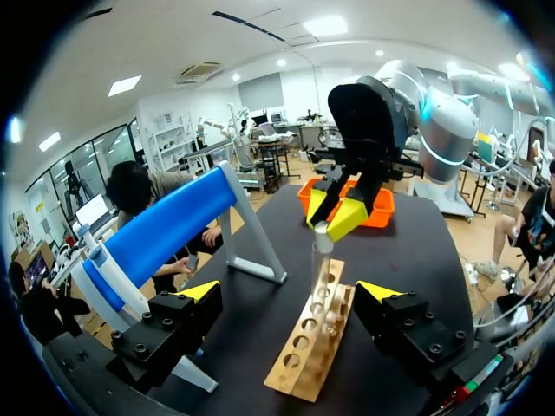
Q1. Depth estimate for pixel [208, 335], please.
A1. Roughly 29 cm from the viewpoint.

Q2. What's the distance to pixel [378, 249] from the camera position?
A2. 43 cm from the camera.

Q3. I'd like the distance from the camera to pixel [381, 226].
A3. Pixel [381, 226] sits about 50 cm away.

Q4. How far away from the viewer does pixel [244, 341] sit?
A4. Roughly 28 cm from the viewpoint.

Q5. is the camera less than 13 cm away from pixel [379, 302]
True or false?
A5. true

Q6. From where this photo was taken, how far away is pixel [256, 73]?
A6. Looks like 407 cm.

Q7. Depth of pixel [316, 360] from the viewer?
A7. The camera is 23 cm from pixel [316, 360].

